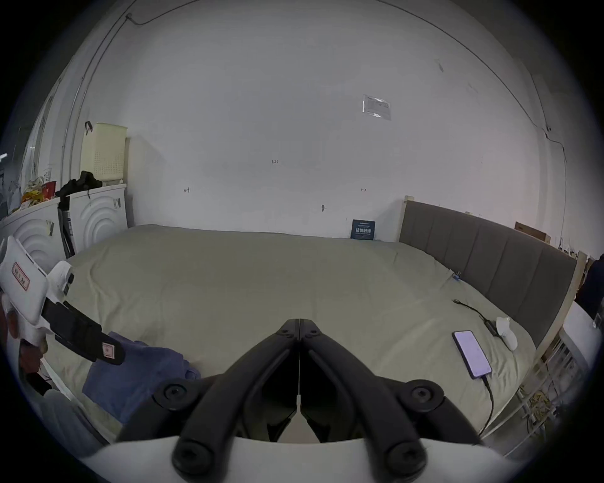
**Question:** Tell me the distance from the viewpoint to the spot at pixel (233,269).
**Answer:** 60.6 cm

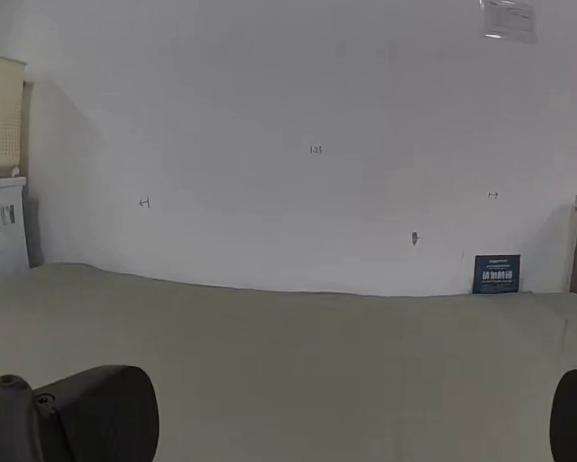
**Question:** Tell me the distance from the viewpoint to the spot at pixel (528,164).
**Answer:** 100.5 cm

